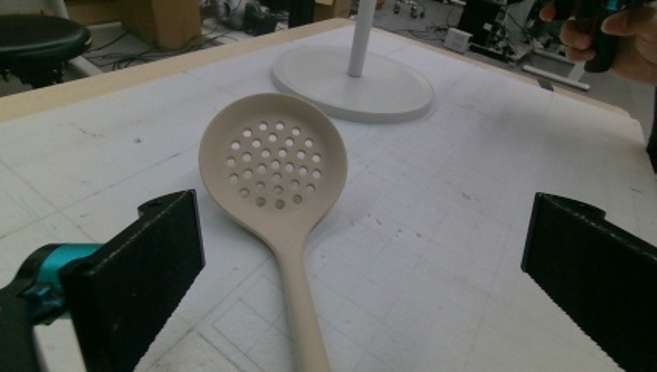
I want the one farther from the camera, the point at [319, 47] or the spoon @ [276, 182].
The point at [319, 47].

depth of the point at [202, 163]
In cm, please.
22.1 centimeters.

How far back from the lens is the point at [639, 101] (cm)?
260.1 centimeters.

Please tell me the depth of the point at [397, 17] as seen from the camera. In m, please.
3.475 meters.

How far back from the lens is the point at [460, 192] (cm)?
29.6 centimeters.

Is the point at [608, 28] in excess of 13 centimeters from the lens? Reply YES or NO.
YES.

